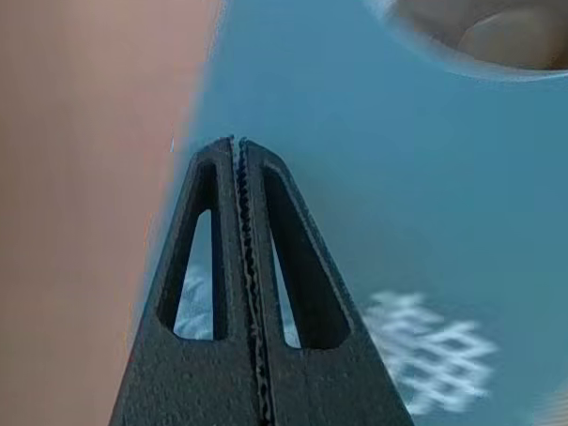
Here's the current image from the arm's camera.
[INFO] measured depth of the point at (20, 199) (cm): 46
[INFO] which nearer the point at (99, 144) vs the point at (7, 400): point at (99, 144)
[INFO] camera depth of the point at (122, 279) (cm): 38
